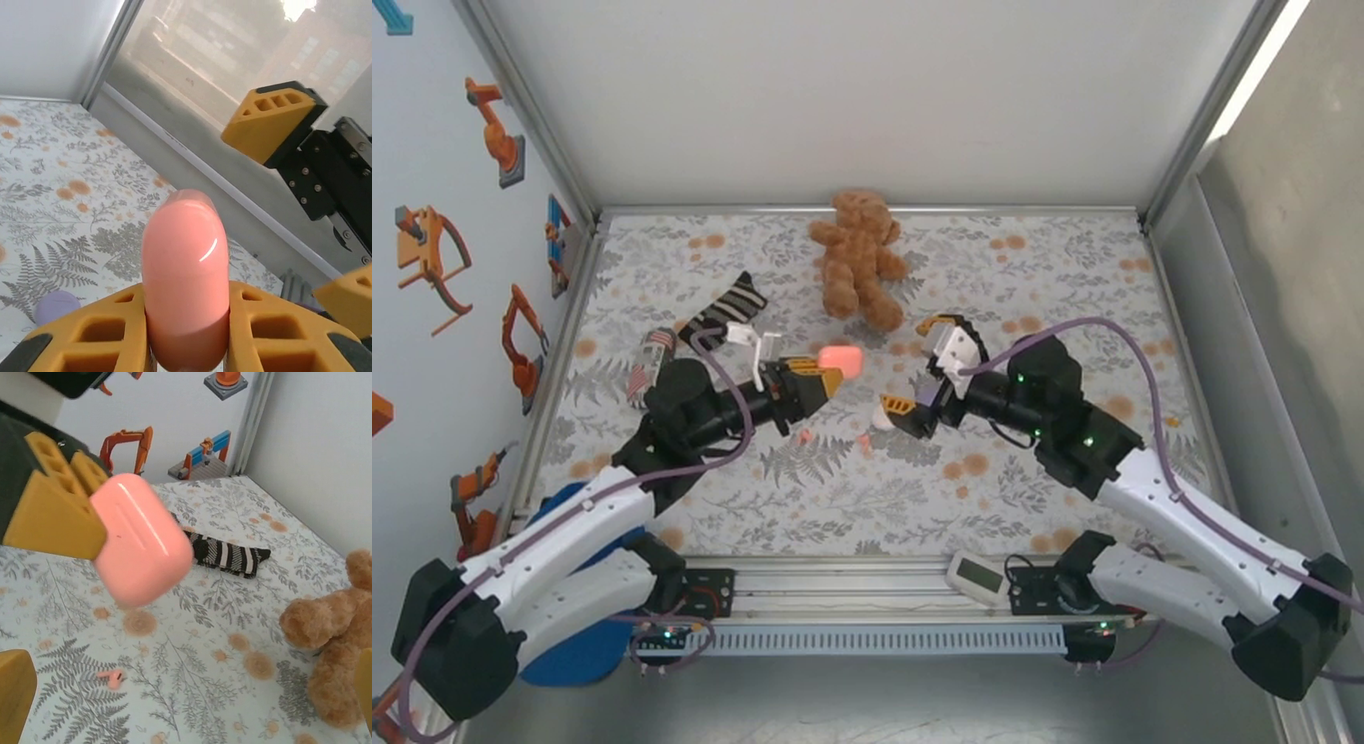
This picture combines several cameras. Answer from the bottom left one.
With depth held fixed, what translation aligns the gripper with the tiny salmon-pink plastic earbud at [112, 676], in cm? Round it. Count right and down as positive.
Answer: (-9, +22)
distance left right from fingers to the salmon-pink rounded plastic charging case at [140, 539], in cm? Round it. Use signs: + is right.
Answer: -2
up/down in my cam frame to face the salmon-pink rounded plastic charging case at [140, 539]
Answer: up
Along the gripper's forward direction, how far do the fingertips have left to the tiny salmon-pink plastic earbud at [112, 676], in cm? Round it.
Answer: 20
